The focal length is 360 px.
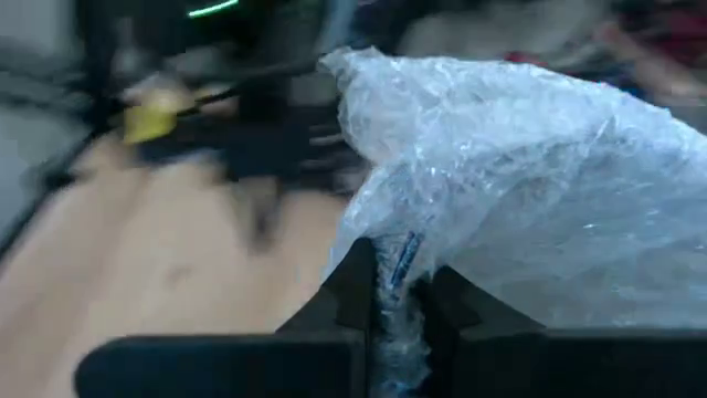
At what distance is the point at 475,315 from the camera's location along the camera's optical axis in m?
0.063

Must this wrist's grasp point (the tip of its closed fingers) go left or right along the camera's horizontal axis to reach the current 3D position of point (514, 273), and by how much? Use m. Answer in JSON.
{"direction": "right", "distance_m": 0.045}

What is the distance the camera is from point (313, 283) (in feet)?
1.830

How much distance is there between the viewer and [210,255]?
518mm

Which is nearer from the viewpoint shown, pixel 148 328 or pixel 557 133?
pixel 557 133

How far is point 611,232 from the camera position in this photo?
0.126m

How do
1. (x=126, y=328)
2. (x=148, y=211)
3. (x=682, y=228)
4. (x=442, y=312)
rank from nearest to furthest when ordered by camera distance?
(x=442, y=312) < (x=682, y=228) < (x=126, y=328) < (x=148, y=211)

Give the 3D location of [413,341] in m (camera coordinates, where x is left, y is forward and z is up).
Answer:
(-0.013, 0.080, -0.031)

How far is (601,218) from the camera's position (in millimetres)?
125

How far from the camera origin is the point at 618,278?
12.9 centimetres

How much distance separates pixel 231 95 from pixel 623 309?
0.251m

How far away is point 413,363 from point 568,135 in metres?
0.087

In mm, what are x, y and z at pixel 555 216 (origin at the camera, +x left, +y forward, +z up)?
(-69, 121, -5)

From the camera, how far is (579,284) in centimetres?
12.9

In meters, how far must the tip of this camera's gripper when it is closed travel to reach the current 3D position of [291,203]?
0.545

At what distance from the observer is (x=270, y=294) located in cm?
51.8

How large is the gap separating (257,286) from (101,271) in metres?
0.196

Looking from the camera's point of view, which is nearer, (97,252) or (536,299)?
(536,299)

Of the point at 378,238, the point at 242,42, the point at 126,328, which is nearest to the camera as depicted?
the point at 378,238

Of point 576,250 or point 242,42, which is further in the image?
point 242,42

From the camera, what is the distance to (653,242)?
0.126 metres

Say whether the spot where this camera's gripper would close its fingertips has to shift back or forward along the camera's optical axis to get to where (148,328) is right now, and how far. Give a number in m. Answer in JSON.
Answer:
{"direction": "forward", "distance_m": 0.319}

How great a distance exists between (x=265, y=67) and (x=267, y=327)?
36.1 centimetres

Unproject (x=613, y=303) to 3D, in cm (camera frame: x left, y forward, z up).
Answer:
(-9.7, 13.2, -3.8)

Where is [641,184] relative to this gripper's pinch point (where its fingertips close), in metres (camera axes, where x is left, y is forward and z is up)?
(-0.088, 0.013, 0.024)

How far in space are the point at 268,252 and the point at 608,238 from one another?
49.3 centimetres

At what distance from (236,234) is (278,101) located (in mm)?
347
